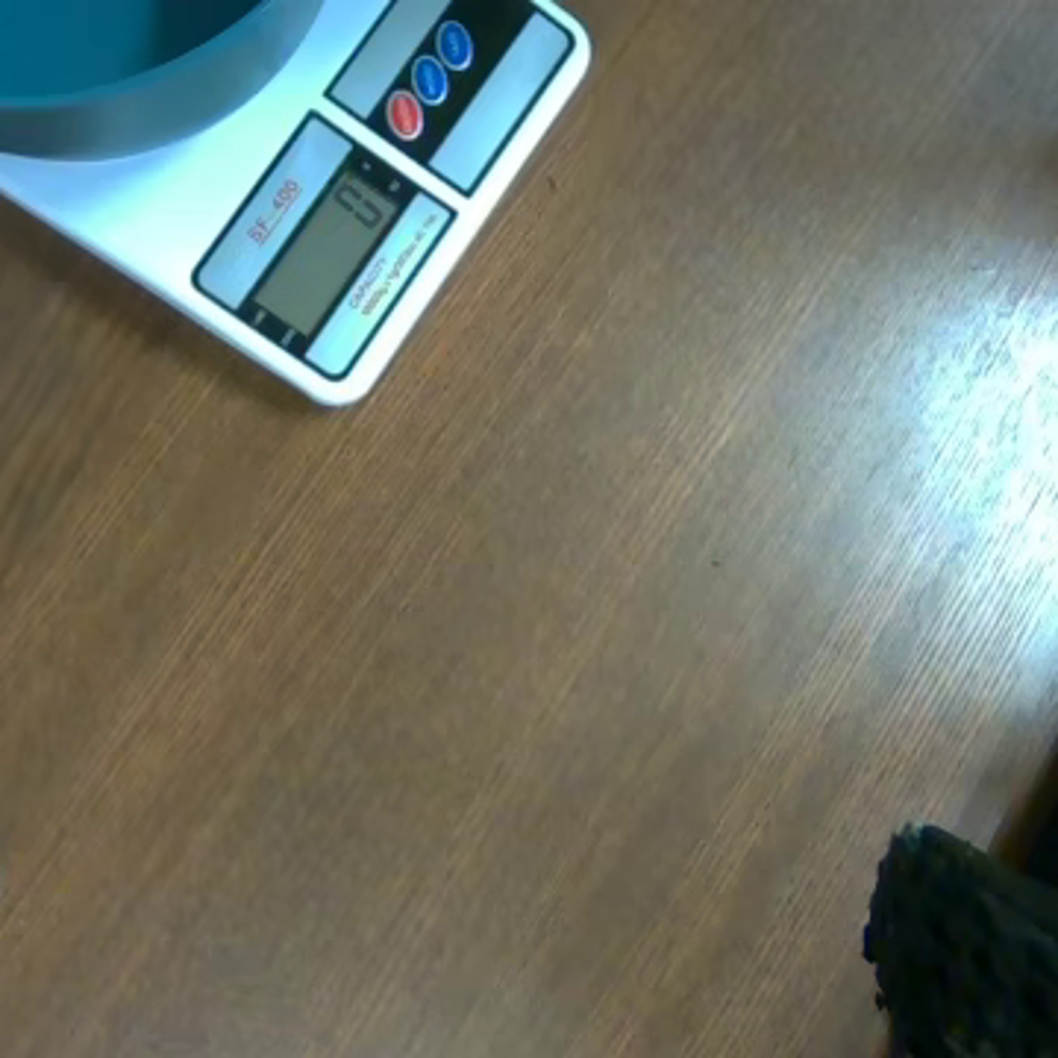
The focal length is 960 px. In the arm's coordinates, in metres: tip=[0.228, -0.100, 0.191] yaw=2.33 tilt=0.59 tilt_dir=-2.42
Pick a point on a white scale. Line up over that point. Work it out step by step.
White scale: at (292, 221)
Where the gripper would land: (425, 728)
Error right in the picture ~ -0.044 m
Error up in the picture ~ 0.154 m
Picture right, in the arm's axes = (cos(yaw), sin(yaw)) = (cos(2.33), sin(2.33)) = (-0.688, 0.725)
Picture up, in the arm's axes = (-sin(yaw), cos(yaw)) = (-0.725, -0.688)
Move = error right * picture right + error up * picture up = -0.044 * (-0.688, 0.725) + 0.154 * (-0.725, -0.688) = (-0.081, -0.138) m
Goal = tip + move = (0.228, -0.100) + (-0.081, -0.138) = (0.147, -0.238) m
Distance to move = sqrt((-0.081)**2 + (-0.138)**2) = 0.160 m
Lined up to begin with (within 0.02 m)? 0.160 >= 0.02, so no
